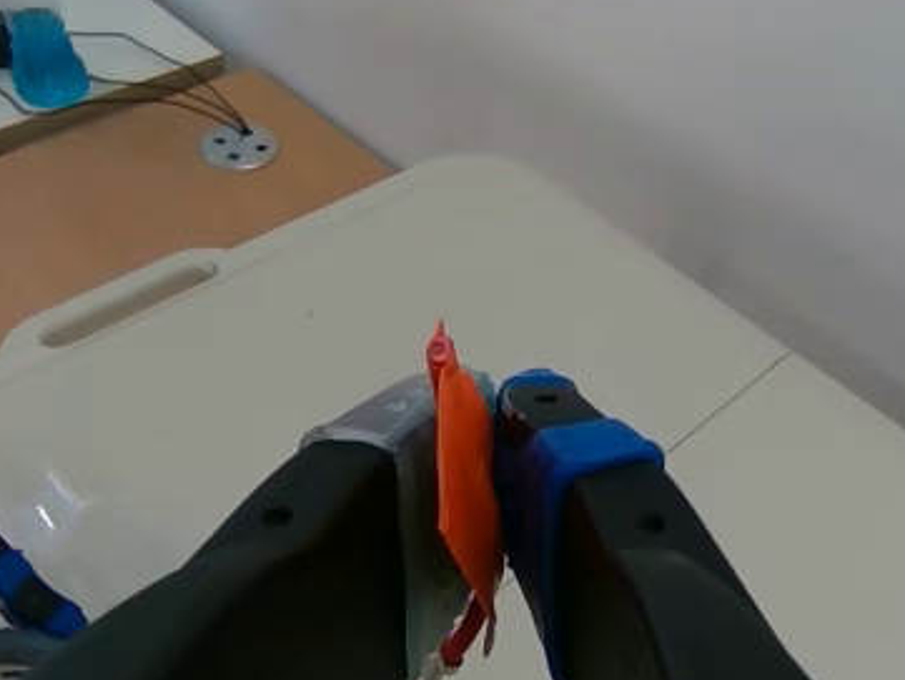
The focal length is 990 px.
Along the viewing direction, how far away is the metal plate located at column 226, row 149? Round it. About 98 centimetres
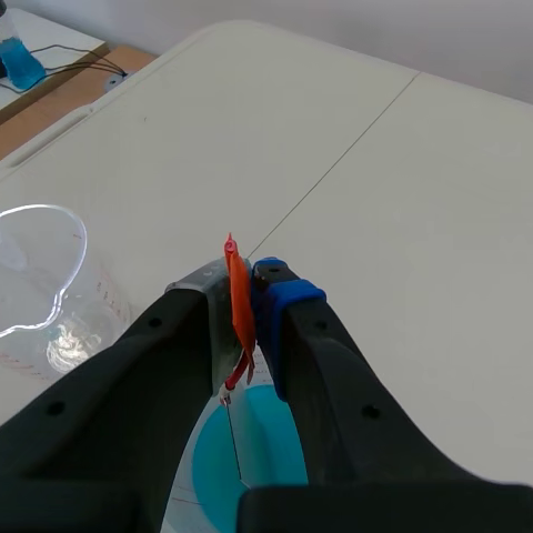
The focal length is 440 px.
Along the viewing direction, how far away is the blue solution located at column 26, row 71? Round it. About 86 centimetres
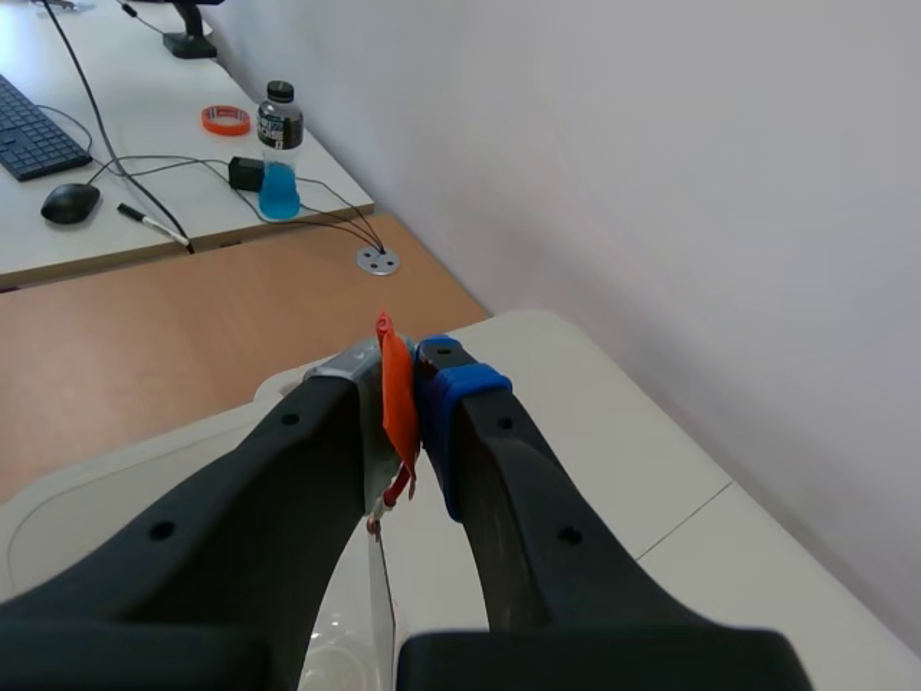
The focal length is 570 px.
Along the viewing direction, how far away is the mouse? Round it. About 83 centimetres
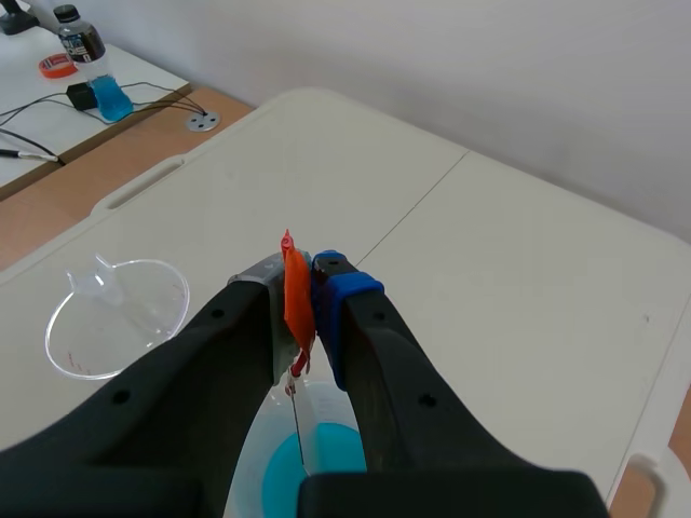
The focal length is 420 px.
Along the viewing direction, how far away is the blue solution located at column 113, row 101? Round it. About 91 centimetres
